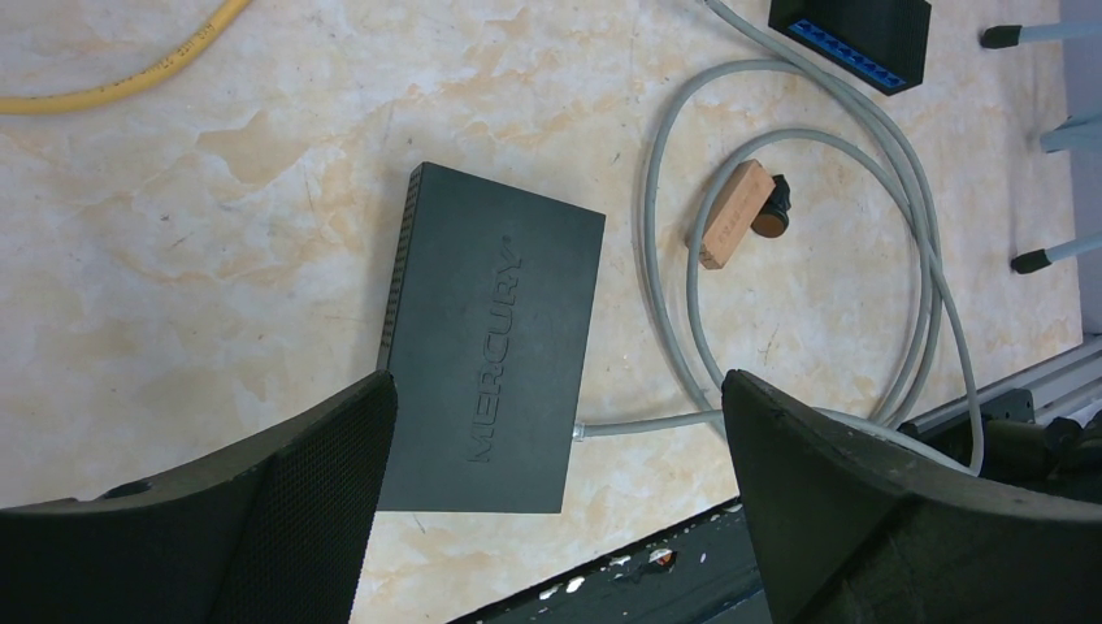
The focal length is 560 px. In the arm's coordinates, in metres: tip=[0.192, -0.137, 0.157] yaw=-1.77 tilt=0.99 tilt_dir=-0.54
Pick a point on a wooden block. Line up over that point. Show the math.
Wooden block: at (747, 189)
Going straight down, the gripper lands at: (436, 361)
Gap right in the image: about 0.203 m
Gap up in the image: about 0.107 m
Image right, in the arm's axes = (cos(yaw), sin(yaw)) = (cos(-1.77), sin(-1.77)) = (-0.198, -0.980)
Image up, in the arm's axes = (-sin(yaw), cos(yaw)) = (0.980, -0.198)
Move = gap right * image right + gap up * image up = 0.203 * (-0.198, -0.980) + 0.107 * (0.980, -0.198) = (0.065, -0.220) m
Target = tip + move = (0.192, -0.137) + (0.065, -0.220) = (0.257, -0.357) m
Distance to move = sqrt(0.065^2 + (-0.220)^2) = 0.229 m
Lined up to begin with (within 0.02 m)? 0.229 >= 0.02, so no
